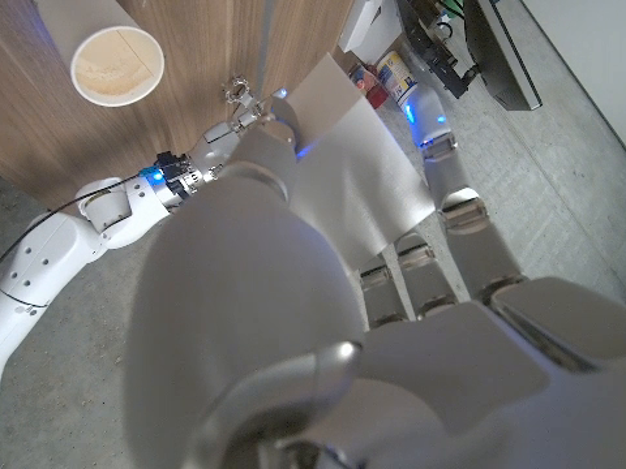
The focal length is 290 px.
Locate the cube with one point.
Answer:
[354,142]

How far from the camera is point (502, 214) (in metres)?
1.292

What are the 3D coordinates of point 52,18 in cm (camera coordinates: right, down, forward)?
(-23.3, -17.7, 27.6)

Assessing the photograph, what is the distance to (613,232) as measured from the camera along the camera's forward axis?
1504mm

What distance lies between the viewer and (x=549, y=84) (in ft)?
5.517

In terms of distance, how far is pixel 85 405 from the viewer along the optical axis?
70.2 centimetres

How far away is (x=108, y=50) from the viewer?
0.331 m

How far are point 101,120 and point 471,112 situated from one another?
1.496 metres

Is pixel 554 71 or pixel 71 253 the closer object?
pixel 71 253

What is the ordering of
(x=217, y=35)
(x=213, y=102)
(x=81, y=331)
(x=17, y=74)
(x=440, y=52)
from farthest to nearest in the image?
(x=440, y=52), (x=81, y=331), (x=213, y=102), (x=217, y=35), (x=17, y=74)

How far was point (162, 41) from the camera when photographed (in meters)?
0.441

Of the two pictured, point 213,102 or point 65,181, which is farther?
point 213,102

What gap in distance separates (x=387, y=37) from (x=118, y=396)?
1321 millimetres

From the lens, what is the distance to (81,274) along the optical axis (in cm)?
77.3

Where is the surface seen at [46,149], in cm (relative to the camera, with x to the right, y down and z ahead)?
(-39.9, -11.7, 45.4)

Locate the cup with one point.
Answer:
[115,65]

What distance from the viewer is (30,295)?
0.397 metres

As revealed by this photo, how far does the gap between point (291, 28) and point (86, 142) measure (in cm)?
42.5

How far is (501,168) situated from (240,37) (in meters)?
1.326
